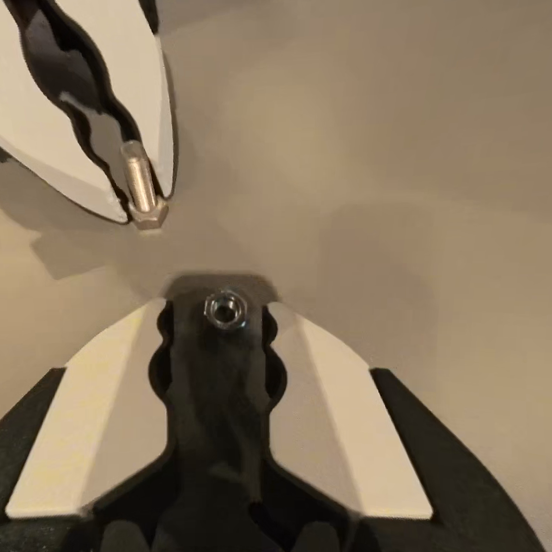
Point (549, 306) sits 19 cm from the camera.
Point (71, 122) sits 13 cm from the camera.
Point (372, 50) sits 24 cm from the camera.
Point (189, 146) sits 19 cm from the camera.
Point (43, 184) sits 16 cm from the camera.
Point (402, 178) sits 20 cm from the camera.
